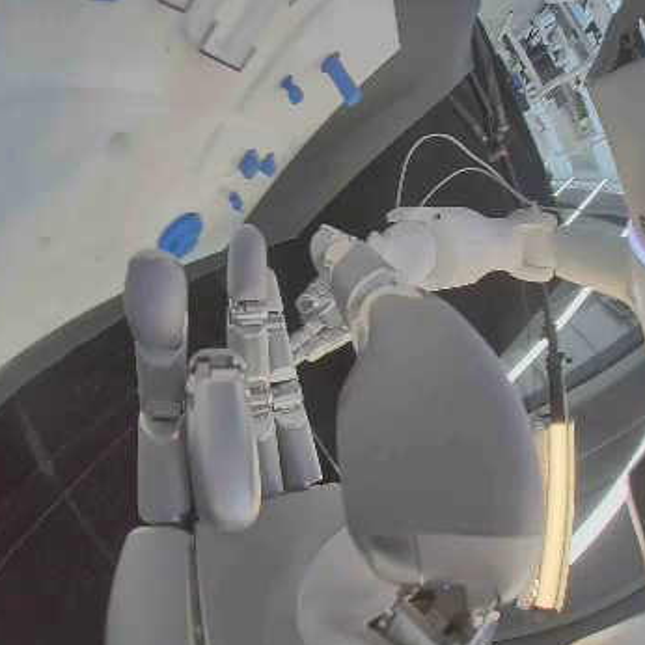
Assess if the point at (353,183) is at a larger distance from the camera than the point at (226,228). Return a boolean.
True
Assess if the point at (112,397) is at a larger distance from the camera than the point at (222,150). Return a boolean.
True
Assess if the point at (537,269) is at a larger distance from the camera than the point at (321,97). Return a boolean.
True
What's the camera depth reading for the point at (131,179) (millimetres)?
156 mm
